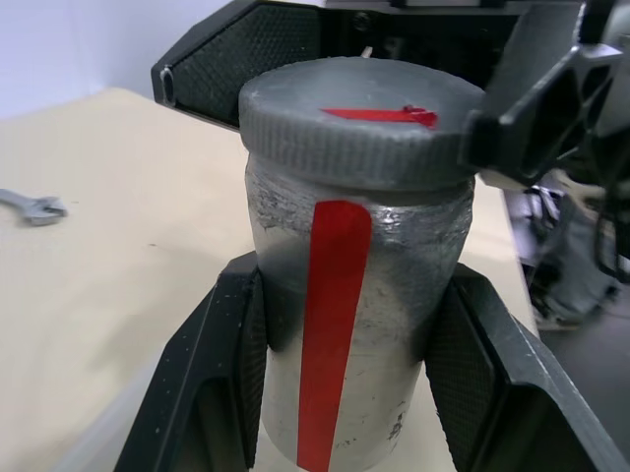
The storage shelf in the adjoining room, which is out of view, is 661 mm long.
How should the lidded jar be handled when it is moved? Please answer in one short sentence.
The jar should be gripped steadily around its body and kept upright.
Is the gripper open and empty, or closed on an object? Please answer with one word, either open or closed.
Closed.
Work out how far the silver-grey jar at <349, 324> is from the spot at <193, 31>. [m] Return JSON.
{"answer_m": 0.067}
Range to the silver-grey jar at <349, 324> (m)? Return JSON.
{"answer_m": 0.070}
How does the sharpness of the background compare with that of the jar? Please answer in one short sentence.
The background is blurrier than the jar.
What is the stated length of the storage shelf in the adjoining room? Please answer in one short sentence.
The storage shelf is stated to be 661 mm long.
